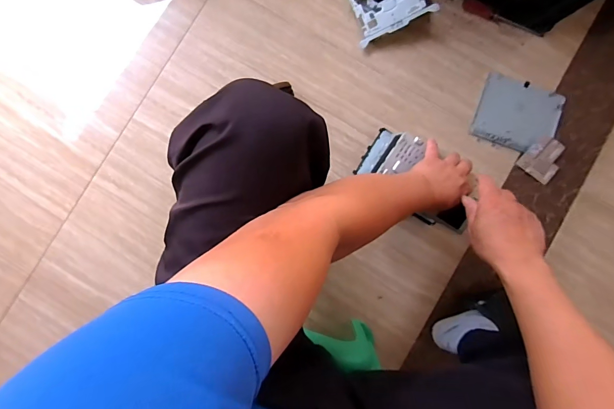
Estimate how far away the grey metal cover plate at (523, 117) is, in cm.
81.6
